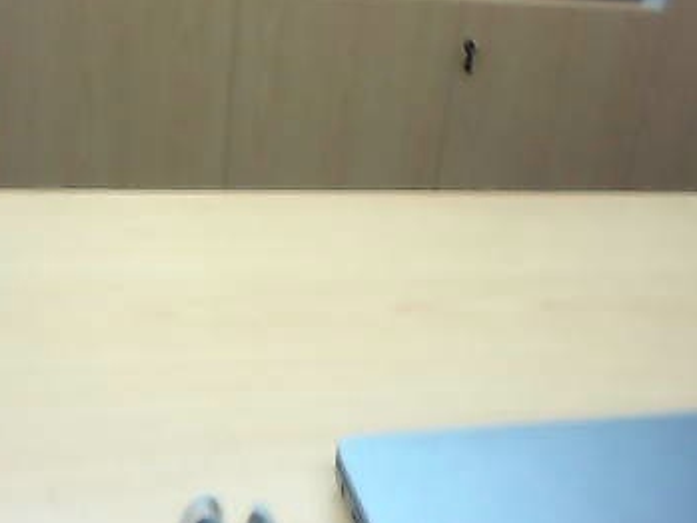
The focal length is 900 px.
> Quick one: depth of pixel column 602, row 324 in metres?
0.610 m
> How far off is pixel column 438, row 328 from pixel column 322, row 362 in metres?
0.090 m
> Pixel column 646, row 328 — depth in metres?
0.614 m
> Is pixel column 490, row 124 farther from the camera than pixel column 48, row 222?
yes
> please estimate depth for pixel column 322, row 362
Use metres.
0.526 m
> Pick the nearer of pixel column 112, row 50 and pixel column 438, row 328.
pixel column 438, row 328
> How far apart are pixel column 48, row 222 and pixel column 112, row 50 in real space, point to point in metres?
1.242 m
